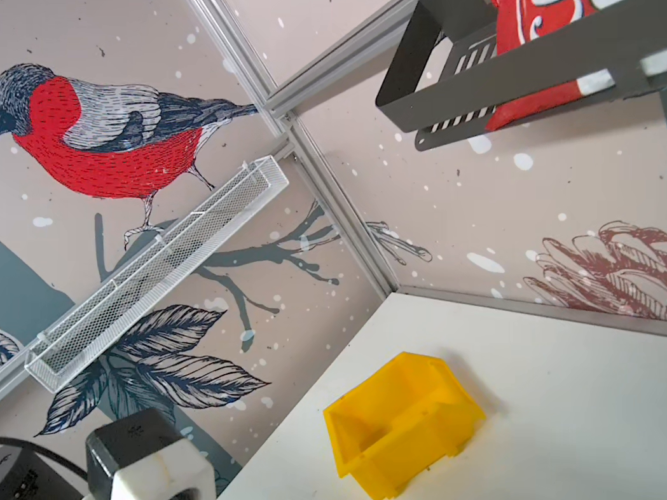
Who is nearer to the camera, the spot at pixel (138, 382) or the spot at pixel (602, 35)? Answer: The spot at pixel (602, 35).
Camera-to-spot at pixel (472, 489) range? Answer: That's 45.9 centimeters.
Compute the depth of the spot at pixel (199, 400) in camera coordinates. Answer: The camera is 75.7 centimeters from the spot at pixel (199, 400).
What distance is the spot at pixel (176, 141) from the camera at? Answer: It's roughly 73.1 centimeters from the lens.
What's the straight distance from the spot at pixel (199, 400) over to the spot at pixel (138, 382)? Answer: About 11.1 centimeters apart.
